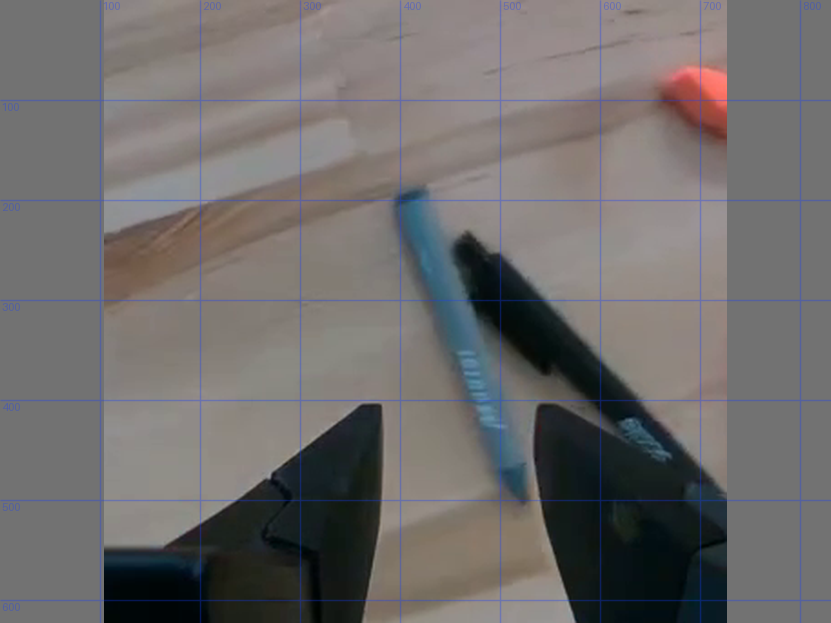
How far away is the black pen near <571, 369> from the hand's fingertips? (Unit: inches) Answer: 2.1 in in a straight line.
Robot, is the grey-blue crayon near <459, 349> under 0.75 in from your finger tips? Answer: No.
